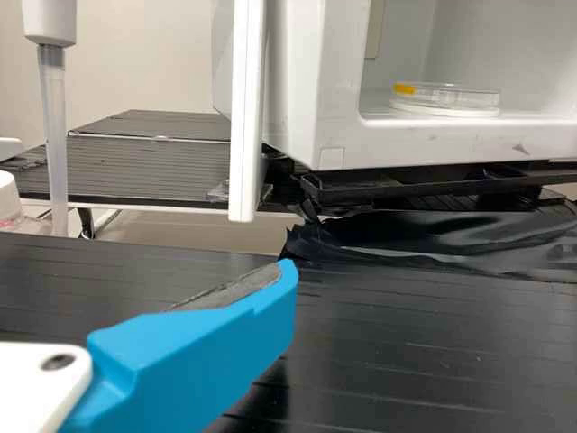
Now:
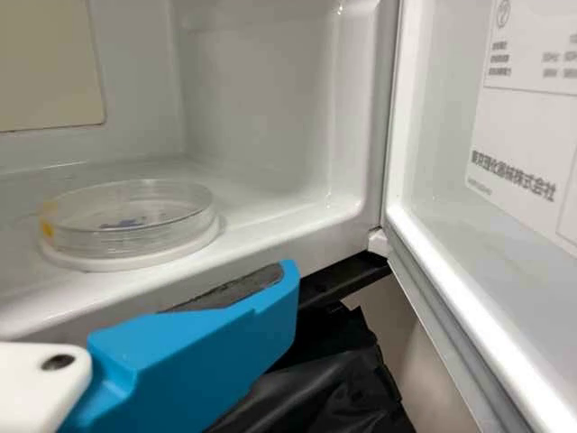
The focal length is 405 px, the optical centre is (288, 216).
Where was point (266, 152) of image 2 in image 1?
[514, 80]
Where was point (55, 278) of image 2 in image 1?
[415, 115]
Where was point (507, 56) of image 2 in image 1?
out of view
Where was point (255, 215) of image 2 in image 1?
[514, 114]
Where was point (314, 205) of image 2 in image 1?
[559, 115]
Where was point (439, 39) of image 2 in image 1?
out of view
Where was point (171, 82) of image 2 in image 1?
[431, 30]
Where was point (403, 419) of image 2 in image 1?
out of view
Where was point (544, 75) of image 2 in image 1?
out of view
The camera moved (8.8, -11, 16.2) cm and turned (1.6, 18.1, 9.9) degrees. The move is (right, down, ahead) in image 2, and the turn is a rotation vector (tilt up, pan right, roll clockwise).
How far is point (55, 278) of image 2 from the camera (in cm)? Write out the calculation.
Match in image 1: (415, 115)
Lens distortion: small
Corrected for the turn = (415, 115) rotated by (-1.6, -18.1, -9.9) degrees = (266, 122)
Disparity in x = 266 - 55 = 211 px
Pixels from centre = 266 - 288 = -22 px
Depth = (focal length × move right - pixels from centre × move ahead) / disparity = (405 × 8.8 - (-22) × 16.2) / 211 = (3564 - (-356.4)) / 211 = 3920.4 / 211 = 18.6 cm
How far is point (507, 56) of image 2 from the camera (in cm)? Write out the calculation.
Match in image 1: out of view, so can't triangulate
Depth ≈ 13.2 cm
